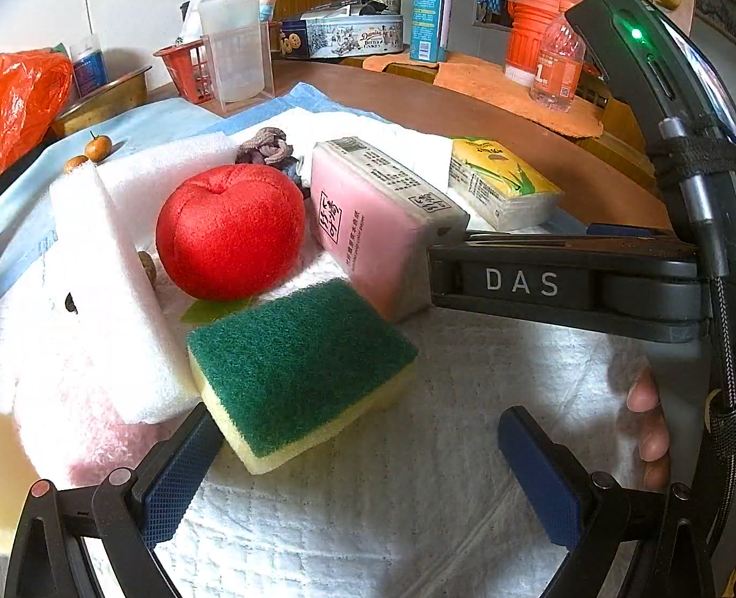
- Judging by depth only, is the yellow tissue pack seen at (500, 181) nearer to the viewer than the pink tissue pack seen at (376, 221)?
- no
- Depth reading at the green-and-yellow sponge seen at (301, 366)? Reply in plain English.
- From where the picture was taken, the green-and-yellow sponge seen at (301, 366) is about 8.2 centimetres away.
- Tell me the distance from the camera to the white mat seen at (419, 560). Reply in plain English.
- Looking through the camera, the white mat seen at (419, 560) is about 7.9 centimetres away.
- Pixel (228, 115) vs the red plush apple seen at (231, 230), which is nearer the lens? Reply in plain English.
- Between pixel (228, 115) and the red plush apple seen at (231, 230), the one more in the foreground is the red plush apple seen at (231, 230).
